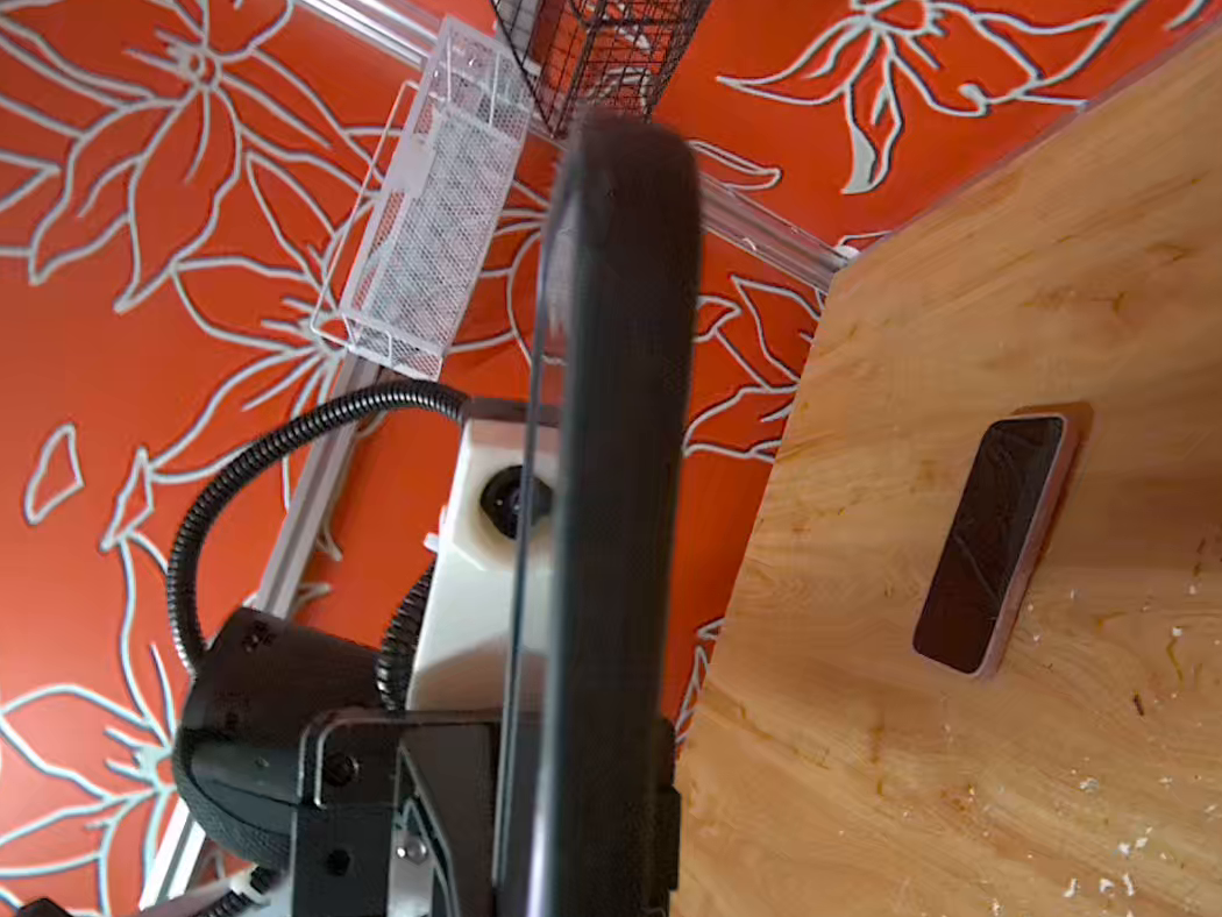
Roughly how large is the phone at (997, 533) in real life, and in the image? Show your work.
Physical span ≈ 15.0 cm
Opposite edges: (949, 667), (1041, 412)
Span in the image = √((1041 − 949)² + (667 − 412)²) = 271 px
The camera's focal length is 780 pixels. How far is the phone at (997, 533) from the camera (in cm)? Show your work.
Depth = focal length × physical span / span in the image = 780 × 15.0 / 271 = 43.2 cm
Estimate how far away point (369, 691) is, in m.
0.270
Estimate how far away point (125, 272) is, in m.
0.704
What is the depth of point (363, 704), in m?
0.268
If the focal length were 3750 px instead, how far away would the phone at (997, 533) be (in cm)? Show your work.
Depth = focal length × physical span / span in the image = 3750 × 15.0 / 271 = 207.6 cm
